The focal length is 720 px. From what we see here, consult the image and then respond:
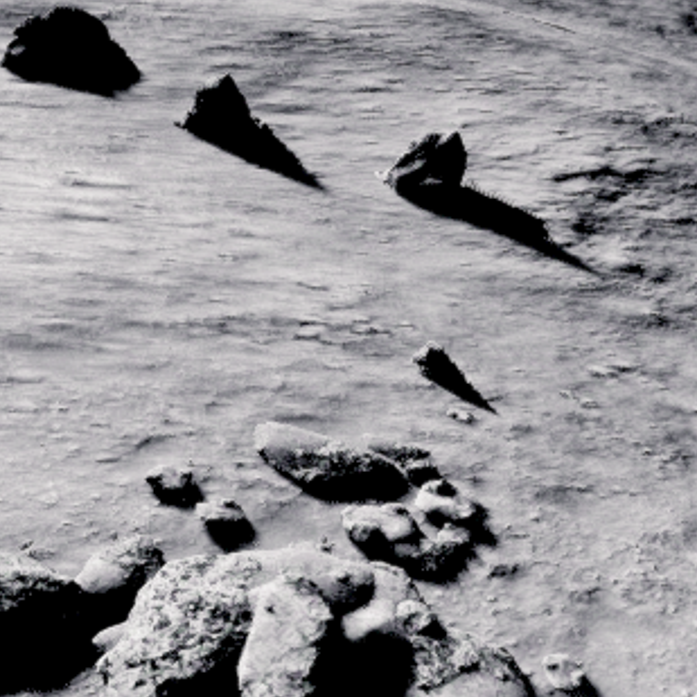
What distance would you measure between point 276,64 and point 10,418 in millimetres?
33753

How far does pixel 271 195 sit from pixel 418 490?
15190 mm

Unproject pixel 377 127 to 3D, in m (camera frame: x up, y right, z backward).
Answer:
(9.67, 1.52, -32.81)

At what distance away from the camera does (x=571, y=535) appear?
392 inches

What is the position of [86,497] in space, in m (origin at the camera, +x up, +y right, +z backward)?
(-1.75, -2.91, -9.00)

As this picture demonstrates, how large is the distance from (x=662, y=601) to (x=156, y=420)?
7.40 metres

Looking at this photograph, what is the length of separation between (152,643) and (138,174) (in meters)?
19.0

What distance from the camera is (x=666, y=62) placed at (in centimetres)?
6294

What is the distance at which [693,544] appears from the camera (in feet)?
33.4

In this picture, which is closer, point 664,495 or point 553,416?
point 664,495

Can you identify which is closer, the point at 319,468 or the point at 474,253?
the point at 319,468

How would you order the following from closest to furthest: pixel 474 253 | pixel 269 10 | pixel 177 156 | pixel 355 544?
pixel 355 544
pixel 474 253
pixel 177 156
pixel 269 10

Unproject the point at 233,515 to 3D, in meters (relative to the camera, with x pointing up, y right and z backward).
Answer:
(-2.01, -1.30, -8.93)

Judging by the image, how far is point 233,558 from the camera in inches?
315

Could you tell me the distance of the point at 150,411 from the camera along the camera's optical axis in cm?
1103

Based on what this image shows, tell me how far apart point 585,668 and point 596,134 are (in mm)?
32419

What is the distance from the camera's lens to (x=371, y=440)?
1127 cm

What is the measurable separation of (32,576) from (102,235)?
11708mm

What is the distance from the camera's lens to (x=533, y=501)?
10.6m

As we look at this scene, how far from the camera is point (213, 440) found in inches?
417

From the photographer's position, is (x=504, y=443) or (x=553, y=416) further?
(x=553, y=416)

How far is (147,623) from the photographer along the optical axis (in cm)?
690

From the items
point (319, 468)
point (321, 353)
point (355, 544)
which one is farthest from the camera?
point (321, 353)
